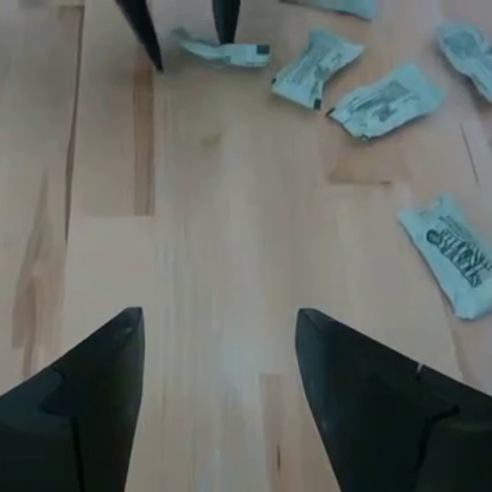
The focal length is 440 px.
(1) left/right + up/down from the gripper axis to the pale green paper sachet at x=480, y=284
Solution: 0.124 metres right; 0.027 metres down.
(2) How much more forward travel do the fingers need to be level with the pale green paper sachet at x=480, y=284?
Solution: Approx. 0.084 metres.
